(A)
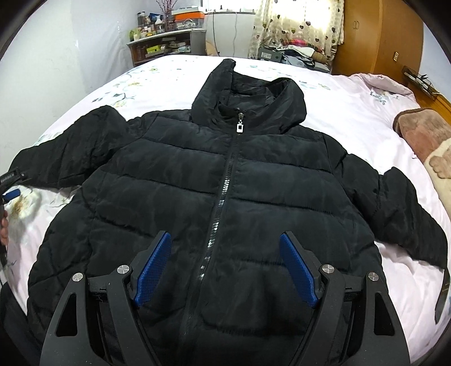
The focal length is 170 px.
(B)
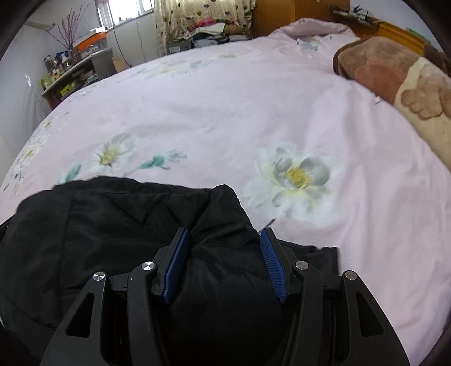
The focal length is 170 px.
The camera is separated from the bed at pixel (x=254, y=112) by 23.1 cm.
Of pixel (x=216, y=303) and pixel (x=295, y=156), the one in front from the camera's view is pixel (x=216, y=303).
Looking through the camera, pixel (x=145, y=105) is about 29.4 cm away.
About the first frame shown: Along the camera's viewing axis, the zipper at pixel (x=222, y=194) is 21.3 cm out.
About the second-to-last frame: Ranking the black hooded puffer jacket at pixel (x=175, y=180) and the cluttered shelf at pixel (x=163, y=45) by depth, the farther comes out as the cluttered shelf.
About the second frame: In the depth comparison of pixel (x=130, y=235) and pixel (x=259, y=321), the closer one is pixel (x=259, y=321).
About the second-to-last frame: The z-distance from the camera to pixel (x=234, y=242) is 17.2 cm.
